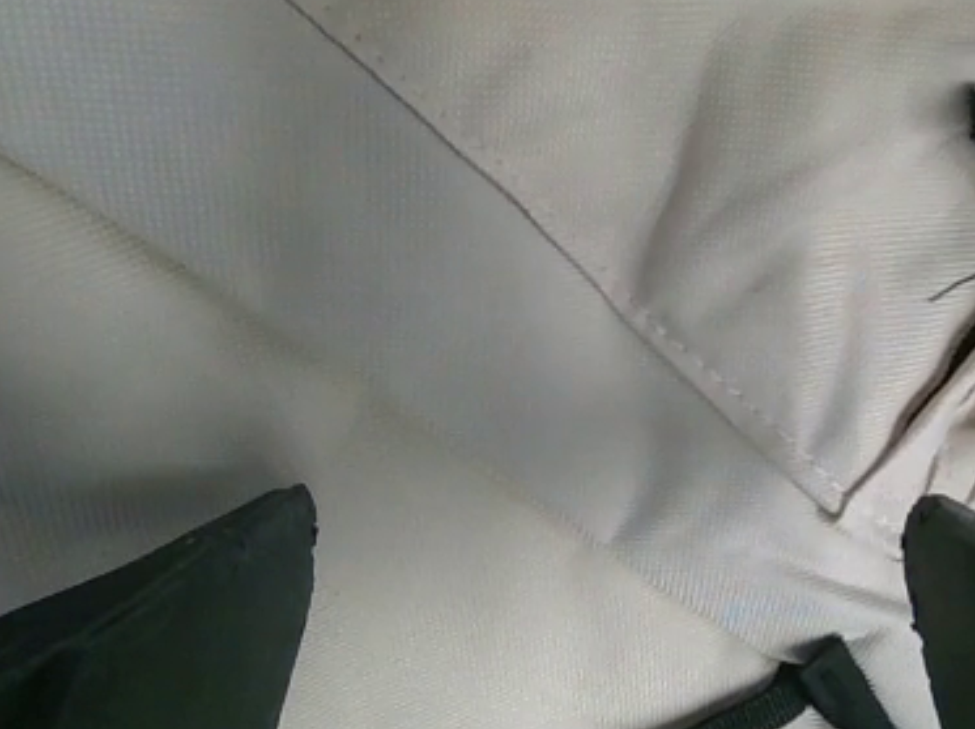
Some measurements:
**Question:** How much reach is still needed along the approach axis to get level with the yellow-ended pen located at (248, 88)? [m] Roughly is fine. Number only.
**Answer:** Yellow-ended pen not visible

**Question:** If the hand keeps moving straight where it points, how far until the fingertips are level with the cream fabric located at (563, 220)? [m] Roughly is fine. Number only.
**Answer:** 0.03

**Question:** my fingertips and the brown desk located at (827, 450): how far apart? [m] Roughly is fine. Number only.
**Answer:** Not found

